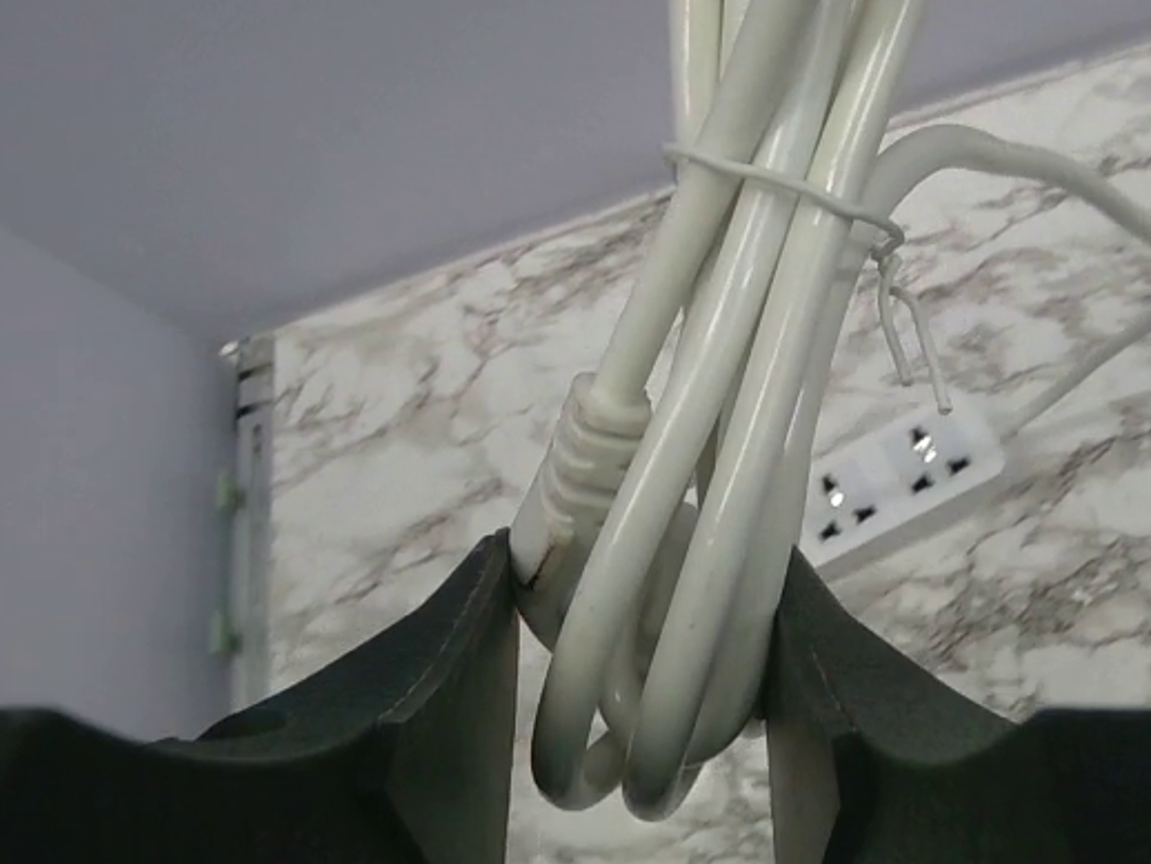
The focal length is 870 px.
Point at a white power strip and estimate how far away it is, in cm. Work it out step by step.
Position in the image: (885, 491)
Endpoints: (869, 433), (920, 536)
Size in the image = sqrt((920 - 869)**2 + (536 - 433)**2) = 115 px
True size ~ 6.1 cm
Distance from the camera = focal length * true size / size in the image = 870 * 6.1 / 115 = 46.1 cm
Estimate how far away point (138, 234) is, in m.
0.533
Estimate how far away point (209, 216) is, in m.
0.531
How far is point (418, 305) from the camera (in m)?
0.595
